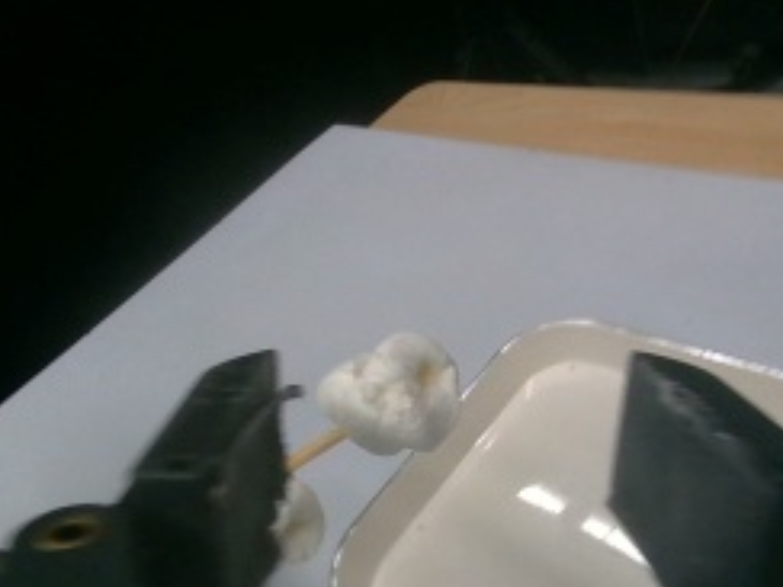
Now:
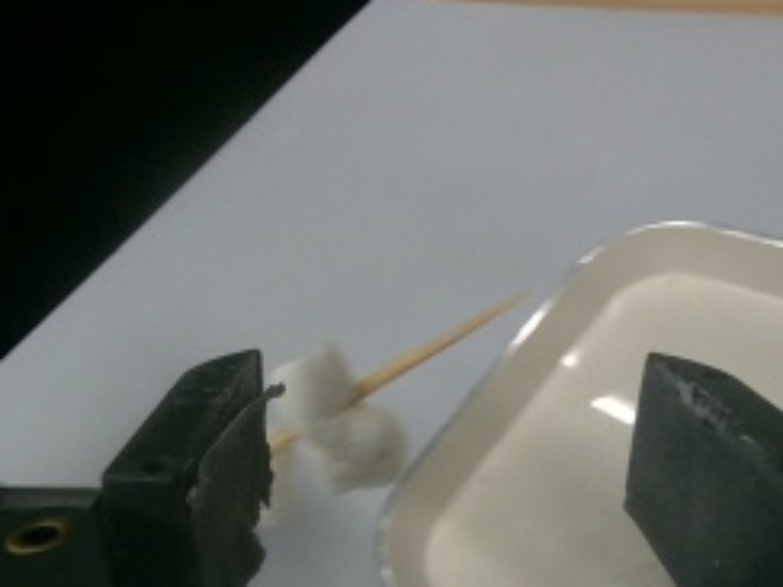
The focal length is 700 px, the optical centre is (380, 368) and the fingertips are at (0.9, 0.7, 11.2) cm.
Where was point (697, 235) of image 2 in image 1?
[592, 331]
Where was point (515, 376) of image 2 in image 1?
[446, 444]
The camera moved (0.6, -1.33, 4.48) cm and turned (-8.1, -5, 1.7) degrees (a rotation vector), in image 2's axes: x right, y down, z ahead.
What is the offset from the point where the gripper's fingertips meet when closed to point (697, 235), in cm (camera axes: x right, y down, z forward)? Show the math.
Match in image 1: (592, 331)
Lens distortion: small, but the point shifts too little to triangulate reliably
Depth ≈ 22.1 cm
Right of the camera = (x − centre x) × depth ÷ focal length = (697 − 380) × 22.1 ÷ 700 = 10.0 cm
Down from the camera = (y − centre y) × depth ÷ focal length = (235 − 368) × 22.1 ÷ 700 = -4.2 cm
From the fingertips = (right, down, depth) − fingertips = (10.0, -4.2, 22.1) − (0.9, 0.7, 11.2) = (9.1, -4.9, 10.9) cm
If I closed now, would that point be between the fingertips? no
